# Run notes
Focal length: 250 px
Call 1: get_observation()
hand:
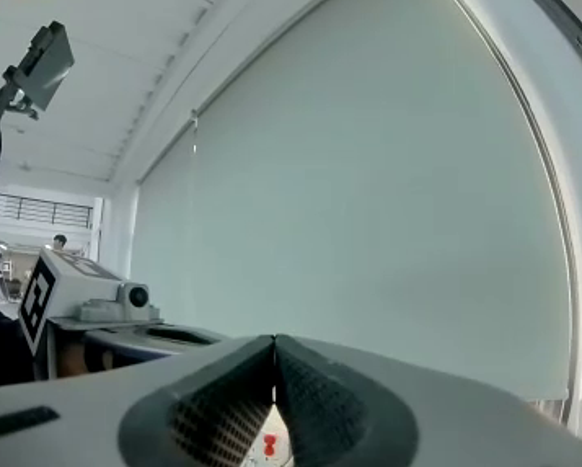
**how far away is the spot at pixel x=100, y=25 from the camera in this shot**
102.7 centimetres

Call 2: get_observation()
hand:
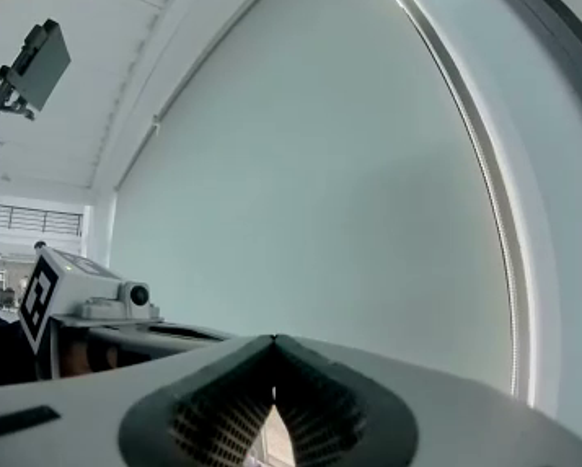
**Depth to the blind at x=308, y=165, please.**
66.5 centimetres

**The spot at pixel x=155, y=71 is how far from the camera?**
131.8 centimetres

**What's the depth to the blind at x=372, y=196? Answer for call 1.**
76.6 centimetres

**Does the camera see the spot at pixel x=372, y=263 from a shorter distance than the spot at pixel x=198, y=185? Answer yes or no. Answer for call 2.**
yes

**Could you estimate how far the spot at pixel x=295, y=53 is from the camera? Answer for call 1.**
103.9 centimetres

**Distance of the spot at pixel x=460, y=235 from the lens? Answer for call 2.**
40.9 centimetres

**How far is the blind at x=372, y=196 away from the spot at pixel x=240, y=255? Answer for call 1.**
71.1 centimetres

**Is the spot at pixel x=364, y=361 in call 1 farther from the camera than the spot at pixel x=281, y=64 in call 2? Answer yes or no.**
no

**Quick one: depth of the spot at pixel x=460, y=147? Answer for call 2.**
40.7 centimetres

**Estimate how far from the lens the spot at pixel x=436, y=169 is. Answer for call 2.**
43.9 centimetres

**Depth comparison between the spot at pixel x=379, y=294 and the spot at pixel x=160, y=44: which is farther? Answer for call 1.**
the spot at pixel x=160, y=44

